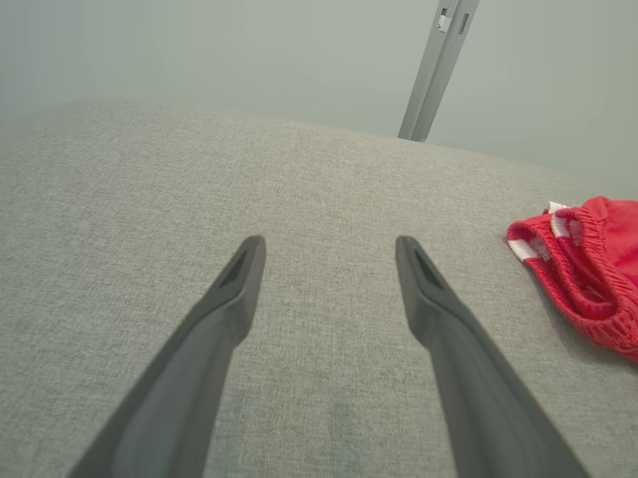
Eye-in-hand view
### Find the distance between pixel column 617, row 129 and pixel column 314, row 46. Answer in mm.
The distance is about 693 mm.

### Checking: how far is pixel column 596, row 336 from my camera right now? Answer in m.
About 0.180 m.

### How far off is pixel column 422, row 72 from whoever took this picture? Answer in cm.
I'd estimate 63.4 cm.

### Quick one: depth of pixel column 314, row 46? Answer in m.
Approximately 0.609 m.

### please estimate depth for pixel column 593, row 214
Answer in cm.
The depth is 22.7 cm.

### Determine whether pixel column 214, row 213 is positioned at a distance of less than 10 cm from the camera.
no

